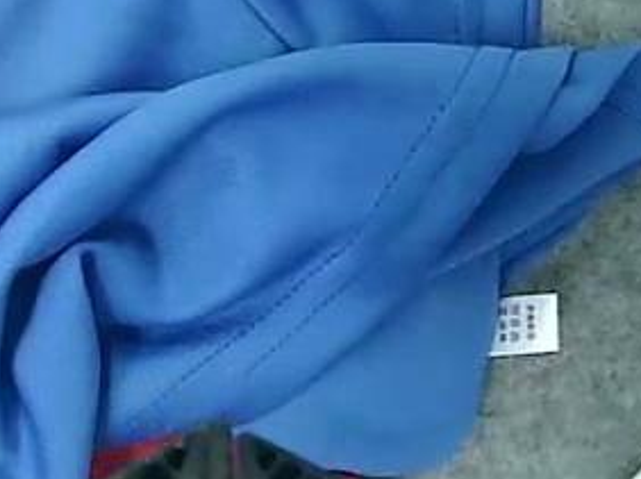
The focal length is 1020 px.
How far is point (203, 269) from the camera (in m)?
0.208
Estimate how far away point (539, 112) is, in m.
0.204
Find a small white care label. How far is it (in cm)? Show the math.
Pixel: (526, 314)
Edges: (498, 325), (558, 325)
Apparent span = 558 - 498 = 60 px
Actual span: about 1.3 cm
Distance from the camera = focal length * actual span / apparent span = 1020 * 1.3 / 60 = 22.1 cm
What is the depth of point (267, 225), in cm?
20.6
